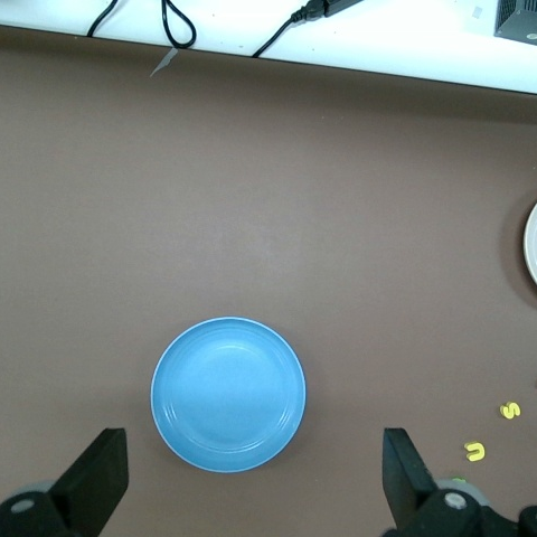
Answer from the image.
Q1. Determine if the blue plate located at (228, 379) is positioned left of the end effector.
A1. yes

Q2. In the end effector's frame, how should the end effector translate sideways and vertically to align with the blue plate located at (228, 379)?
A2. 2.5in left; 4.5in down

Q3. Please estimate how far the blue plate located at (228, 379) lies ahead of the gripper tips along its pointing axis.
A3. approximately 15.8in

